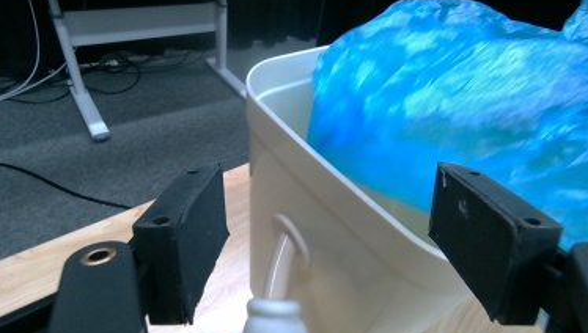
Taking depth into account, what's the distance between the bin @ (332, 245) and the surface at (151, 96)? I need it in meters.
=> 1.77 m
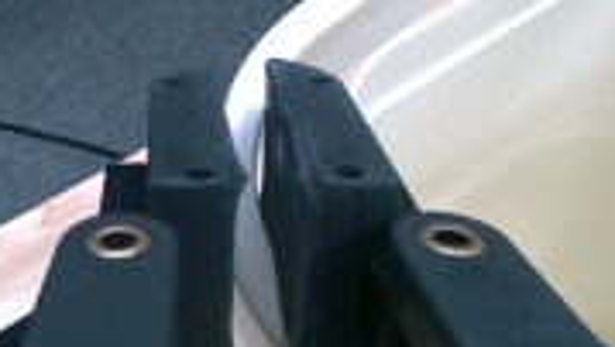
Taking depth into account, what's the distance between the surface at (49, 214) and the surface at (197, 231)? I need it in meters.
=> 0.42 m
